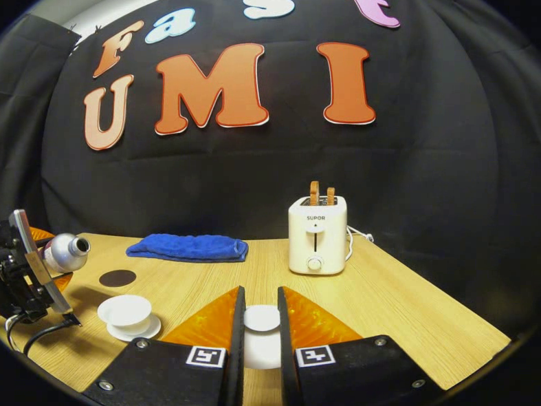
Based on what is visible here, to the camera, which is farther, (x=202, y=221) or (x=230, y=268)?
(x=202, y=221)

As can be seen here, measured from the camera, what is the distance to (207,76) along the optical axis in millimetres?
558

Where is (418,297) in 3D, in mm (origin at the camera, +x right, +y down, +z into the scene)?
(254, 185, 281)

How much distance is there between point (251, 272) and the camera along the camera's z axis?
48.6 cm

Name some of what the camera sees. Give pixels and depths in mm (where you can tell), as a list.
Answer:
- coaster (117, 277): 411 mm
- white teacup lid (262, 319)
- blue folded cloth (188, 247): 590 mm
- cream toaster (317, 235): 409 mm
- wooden table (407, 311): 255 mm

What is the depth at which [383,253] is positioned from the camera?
481 millimetres

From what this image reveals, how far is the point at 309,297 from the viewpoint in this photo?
1.163 ft

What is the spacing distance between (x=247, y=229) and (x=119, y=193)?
50.1 cm

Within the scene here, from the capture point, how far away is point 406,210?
22.50 inches

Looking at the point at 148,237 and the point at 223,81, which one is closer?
the point at 223,81

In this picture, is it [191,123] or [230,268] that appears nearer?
[230,268]

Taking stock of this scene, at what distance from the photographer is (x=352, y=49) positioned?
0.47 metres

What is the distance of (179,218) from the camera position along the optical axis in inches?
26.98

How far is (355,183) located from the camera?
1.956 ft

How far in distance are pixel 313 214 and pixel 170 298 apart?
1.086 ft

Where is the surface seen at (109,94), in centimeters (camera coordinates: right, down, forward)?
(-64.4, -48.9, 60.5)

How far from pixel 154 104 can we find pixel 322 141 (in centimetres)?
56.5

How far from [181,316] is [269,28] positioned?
884 mm
